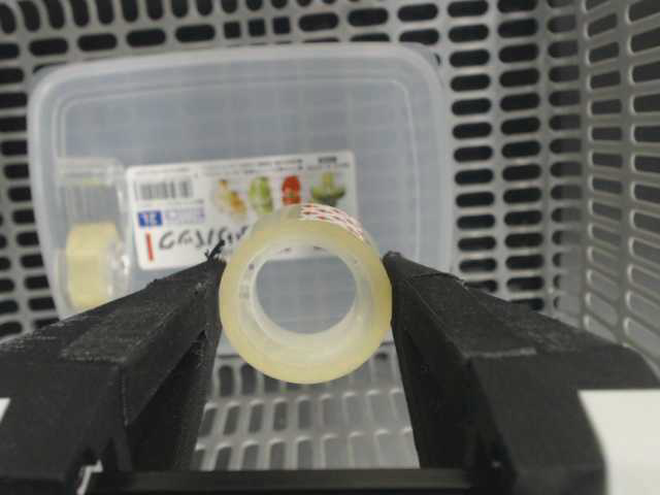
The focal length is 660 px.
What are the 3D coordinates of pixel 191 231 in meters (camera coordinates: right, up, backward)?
(-0.064, 0.006, -0.332)

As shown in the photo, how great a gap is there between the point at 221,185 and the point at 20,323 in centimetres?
16.6

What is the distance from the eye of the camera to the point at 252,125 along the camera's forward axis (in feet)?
1.057

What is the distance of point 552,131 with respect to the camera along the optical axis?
0.394m

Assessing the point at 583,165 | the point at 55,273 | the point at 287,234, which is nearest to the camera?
the point at 287,234

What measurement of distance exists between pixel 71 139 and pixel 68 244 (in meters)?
0.056

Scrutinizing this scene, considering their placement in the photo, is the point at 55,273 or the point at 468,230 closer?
the point at 55,273

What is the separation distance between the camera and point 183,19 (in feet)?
1.138

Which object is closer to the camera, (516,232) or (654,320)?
(654,320)

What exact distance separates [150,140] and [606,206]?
25.1cm

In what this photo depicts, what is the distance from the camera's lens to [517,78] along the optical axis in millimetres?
391

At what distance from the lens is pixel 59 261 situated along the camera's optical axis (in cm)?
30.7

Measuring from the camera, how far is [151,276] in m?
0.337

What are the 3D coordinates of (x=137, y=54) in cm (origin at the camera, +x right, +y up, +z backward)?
(-9.6, 10.1, -34.9)

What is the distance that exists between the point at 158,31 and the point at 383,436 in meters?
0.250

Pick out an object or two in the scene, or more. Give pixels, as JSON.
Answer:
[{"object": "clear box", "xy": [242, 124]}]

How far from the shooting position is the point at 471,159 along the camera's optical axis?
404mm

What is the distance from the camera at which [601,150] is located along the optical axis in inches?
14.33
